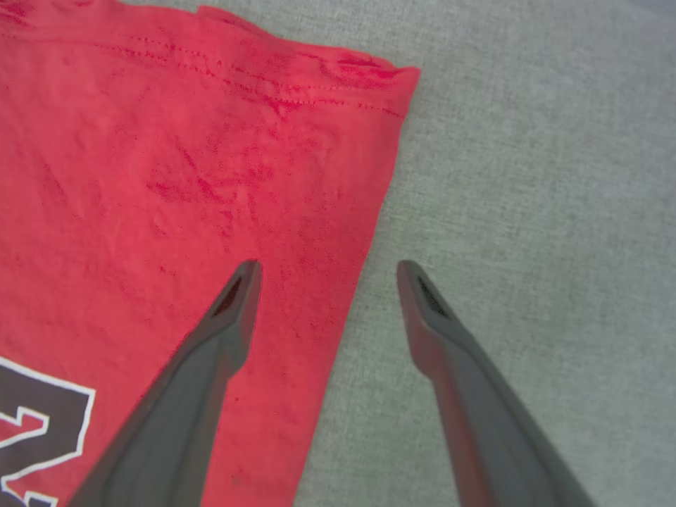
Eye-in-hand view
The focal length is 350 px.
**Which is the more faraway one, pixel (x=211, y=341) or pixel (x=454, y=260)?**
pixel (x=454, y=260)

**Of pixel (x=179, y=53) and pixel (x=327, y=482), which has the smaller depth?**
pixel (x=179, y=53)

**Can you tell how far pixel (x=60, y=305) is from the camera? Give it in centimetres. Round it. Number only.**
14

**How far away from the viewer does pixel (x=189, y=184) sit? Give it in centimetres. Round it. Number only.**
14

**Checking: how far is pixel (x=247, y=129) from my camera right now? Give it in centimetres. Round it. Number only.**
14

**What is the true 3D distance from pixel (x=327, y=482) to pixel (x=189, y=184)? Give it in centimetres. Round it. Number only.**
15

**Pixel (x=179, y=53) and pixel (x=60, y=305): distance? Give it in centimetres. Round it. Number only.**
12

